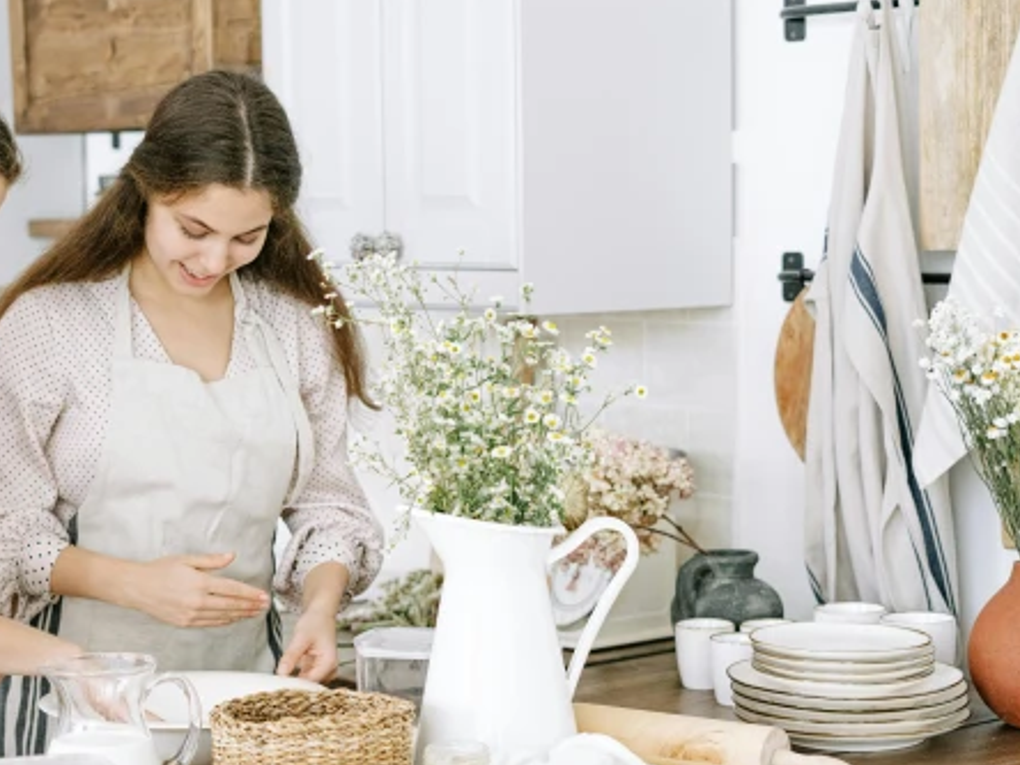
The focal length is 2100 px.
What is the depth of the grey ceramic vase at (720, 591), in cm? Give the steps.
Edge pixels: (671, 604), (783, 604)
Actual size ≈ 16.2 cm
Apparent size = 783 - 671 = 112 px
Distance from the camera = focal length * actual size / apparent size = 2100 * 16.2 / 112 = 303.8 cm
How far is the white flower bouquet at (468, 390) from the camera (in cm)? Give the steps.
Edge pixels: (376, 390), (643, 390)
Actual size ≈ 29.1 cm
Apparent size = 643 - 376 = 267 px
Distance from the camera = focal length * actual size / apparent size = 2100 * 29.1 / 267 = 228.9 cm
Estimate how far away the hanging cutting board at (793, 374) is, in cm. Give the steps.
Edge pixels: (803, 290), (791, 447)
Actual size ≈ 24.5 cm
Apparent size = sqrt((803 - 791)^2 + (447 - 290)^2) = 157 px
Distance from the camera = focal length * actual size / apparent size = 2100 * 24.5 / 157 = 327.7 cm
